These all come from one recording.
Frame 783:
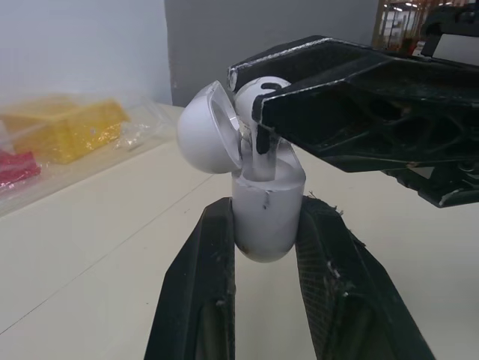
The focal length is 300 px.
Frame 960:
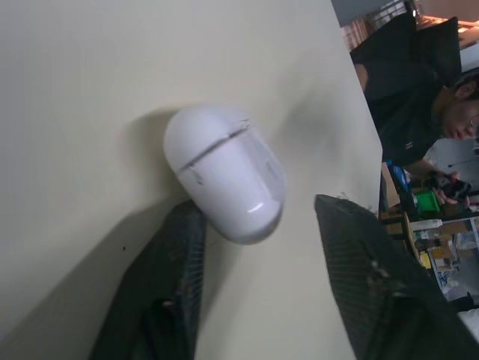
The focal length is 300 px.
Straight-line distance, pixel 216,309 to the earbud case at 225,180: 0.046 meters.
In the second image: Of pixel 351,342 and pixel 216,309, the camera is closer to pixel 351,342.
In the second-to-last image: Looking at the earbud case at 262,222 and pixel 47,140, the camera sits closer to the earbud case at 262,222.
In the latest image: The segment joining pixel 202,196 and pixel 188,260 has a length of 0.018 meters.
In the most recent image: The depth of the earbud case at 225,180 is 0.075 meters.
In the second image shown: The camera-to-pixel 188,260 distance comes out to 0.065 meters.
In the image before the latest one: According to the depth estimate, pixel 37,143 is 0.409 meters from the camera.
